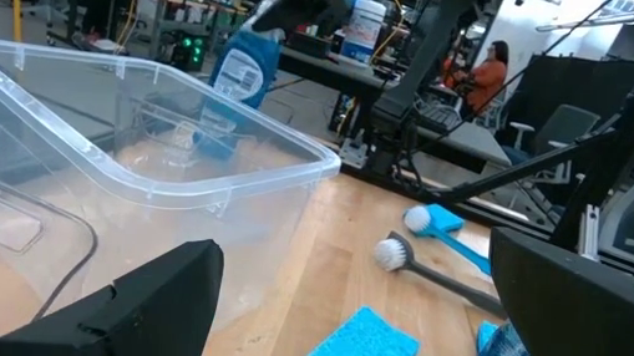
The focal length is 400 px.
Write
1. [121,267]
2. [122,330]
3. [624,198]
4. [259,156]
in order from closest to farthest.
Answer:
[122,330]
[121,267]
[259,156]
[624,198]

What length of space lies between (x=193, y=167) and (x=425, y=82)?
48.7cm

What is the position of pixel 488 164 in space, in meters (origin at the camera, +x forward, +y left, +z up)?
(1.132, -0.482, 0.037)

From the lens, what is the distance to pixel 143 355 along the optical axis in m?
0.07

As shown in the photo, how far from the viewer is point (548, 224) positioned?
0.83 m

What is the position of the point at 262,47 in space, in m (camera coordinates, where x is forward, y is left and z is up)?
(0.503, 0.069, 0.163)

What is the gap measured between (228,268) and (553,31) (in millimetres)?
5324

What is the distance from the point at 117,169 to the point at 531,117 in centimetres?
501.7

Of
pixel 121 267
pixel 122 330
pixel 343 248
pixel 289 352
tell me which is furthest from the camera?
pixel 343 248

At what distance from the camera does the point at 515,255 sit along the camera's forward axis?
9.4cm

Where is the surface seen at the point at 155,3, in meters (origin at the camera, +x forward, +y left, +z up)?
(3.693, 1.504, 1.625)

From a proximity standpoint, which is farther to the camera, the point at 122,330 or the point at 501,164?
the point at 501,164

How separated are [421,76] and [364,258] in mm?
387

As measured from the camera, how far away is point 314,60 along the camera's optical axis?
1255 millimetres

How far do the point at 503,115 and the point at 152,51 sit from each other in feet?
12.97

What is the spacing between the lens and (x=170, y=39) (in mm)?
3978

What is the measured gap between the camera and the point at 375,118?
0.75 metres

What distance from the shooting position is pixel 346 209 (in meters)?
0.61

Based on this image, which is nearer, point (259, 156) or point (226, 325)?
point (226, 325)

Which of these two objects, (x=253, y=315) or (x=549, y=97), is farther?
(x=549, y=97)

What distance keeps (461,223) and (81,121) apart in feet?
1.88

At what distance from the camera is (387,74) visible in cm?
134.4

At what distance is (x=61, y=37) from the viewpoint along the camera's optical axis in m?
3.65
